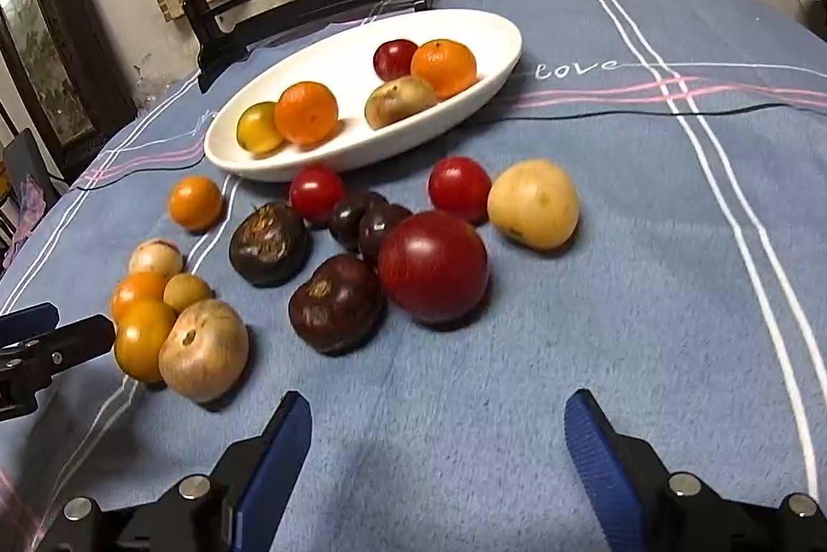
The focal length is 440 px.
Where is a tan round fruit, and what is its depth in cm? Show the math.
Position in the image: (532, 203)
Endpoints: (494, 182), (576, 223)
Apparent size = √((576 − 494)² + (223 − 182)²) = 92 px
Real size ≈ 3.8 cm
Distance from the camera = focal length × real size / apparent size = 440 × 3.8 / 92 = 18.2 cm
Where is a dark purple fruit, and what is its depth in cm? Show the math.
Position in the image: (337, 310)
Endpoints: (306, 342), (373, 271)
Apparent size = √((373 − 306)² + (342 − 271)²) = 98 px
Real size ≈ 3.9 cm
Distance from the camera = focal length × real size / apparent size = 440 × 3.9 / 98 = 17.5 cm
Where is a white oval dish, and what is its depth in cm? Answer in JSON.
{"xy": [337, 60], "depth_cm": 38.2}
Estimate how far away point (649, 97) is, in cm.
23.8
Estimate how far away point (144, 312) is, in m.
0.177
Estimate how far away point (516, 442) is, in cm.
13.4
